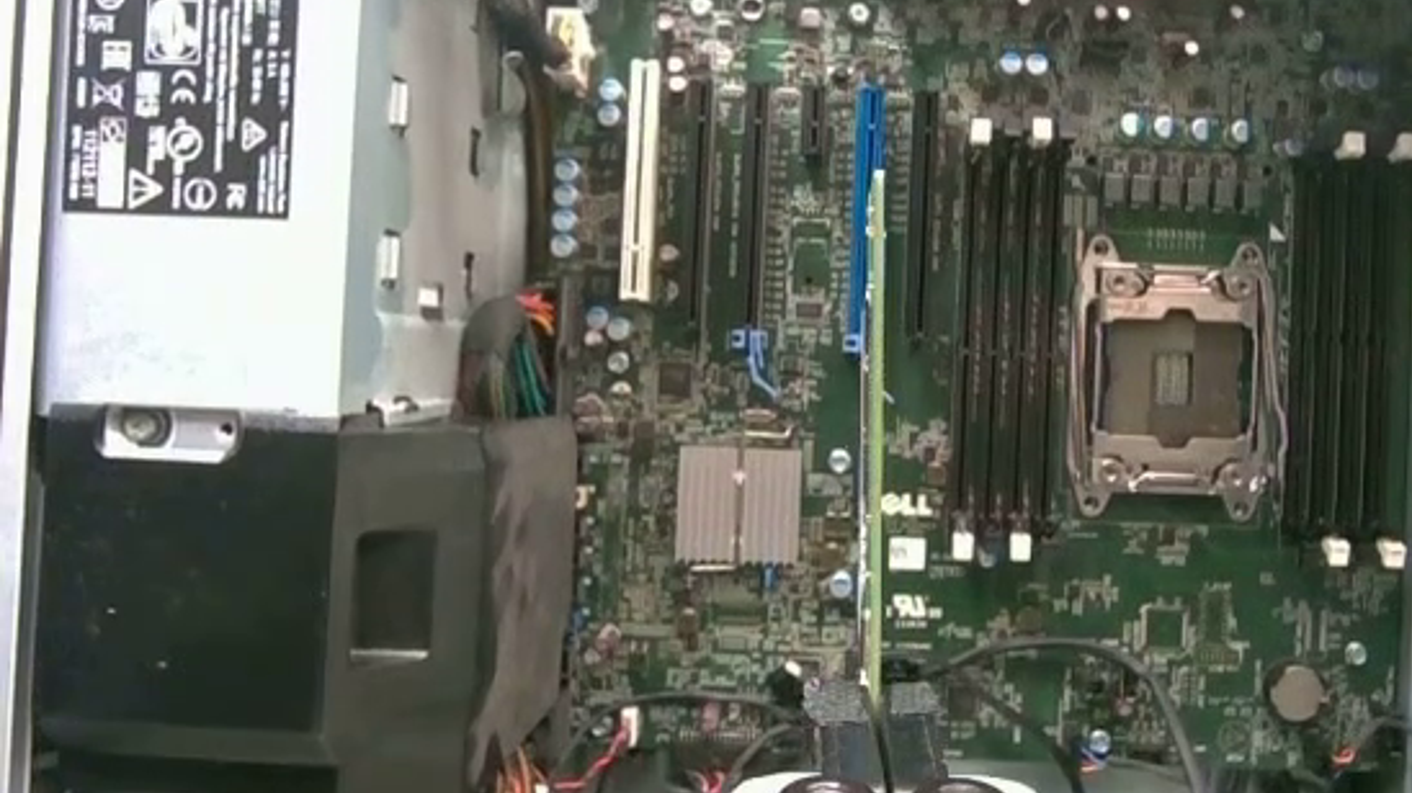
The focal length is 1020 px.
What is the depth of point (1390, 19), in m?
0.379
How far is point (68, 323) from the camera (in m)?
0.223
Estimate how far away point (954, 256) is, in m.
0.373
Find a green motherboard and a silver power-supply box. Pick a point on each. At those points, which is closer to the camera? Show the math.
Green motherboard: pixel (1160, 608), depth ≈ 37.4 cm
Silver power-supply box: pixel (310, 299), depth ≈ 22.5 cm
Comparison: 22.5 < 37.4
Closer: silver power-supply box
